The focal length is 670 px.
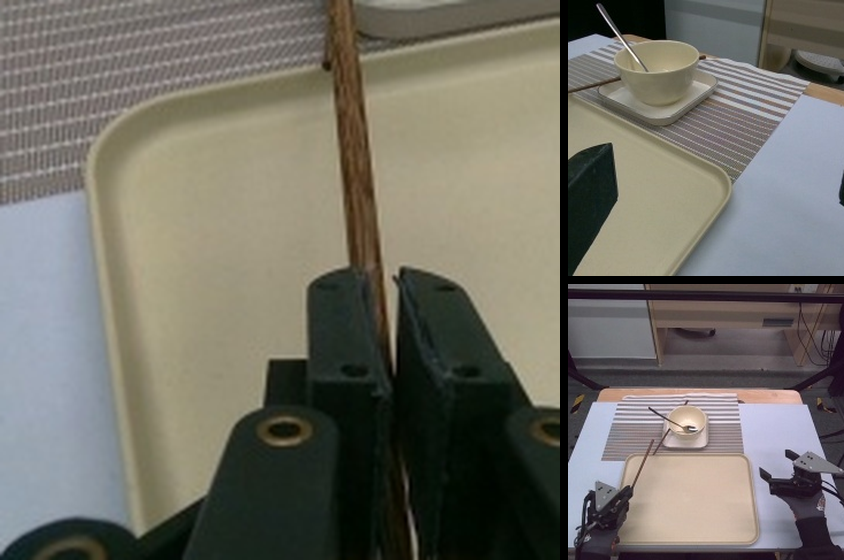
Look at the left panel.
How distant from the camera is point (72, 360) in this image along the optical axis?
181 mm

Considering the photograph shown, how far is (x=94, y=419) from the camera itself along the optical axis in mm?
170

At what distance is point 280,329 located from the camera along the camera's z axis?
0.594 feet

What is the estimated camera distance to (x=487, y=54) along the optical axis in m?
0.249

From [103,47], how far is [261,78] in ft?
0.270

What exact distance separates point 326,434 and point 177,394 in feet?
0.348

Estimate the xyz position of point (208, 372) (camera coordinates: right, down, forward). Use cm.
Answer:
(-1.8, 2.4, 17.3)

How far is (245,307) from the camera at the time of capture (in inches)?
7.32

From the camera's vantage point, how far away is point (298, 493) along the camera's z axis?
0.198 ft

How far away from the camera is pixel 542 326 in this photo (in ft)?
0.583

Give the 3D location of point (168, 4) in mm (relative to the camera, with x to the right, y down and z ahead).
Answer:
(-48, -120, 296)

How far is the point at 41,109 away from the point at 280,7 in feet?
0.363

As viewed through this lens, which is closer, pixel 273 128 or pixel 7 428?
pixel 7 428

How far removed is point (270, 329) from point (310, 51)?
0.138 metres

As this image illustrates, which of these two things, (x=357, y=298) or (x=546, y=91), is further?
(x=546, y=91)

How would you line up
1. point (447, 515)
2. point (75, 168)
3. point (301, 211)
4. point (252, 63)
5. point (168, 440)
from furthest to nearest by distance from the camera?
point (252, 63)
point (75, 168)
point (301, 211)
point (168, 440)
point (447, 515)

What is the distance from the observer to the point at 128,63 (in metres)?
0.269

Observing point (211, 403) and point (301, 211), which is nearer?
point (211, 403)

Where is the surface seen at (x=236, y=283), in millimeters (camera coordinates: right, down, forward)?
(-12, 1, 192)

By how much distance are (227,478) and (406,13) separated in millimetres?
238

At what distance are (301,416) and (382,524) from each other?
0.79 inches

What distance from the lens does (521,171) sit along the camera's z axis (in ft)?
0.709

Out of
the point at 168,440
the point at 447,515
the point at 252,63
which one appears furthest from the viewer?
the point at 252,63
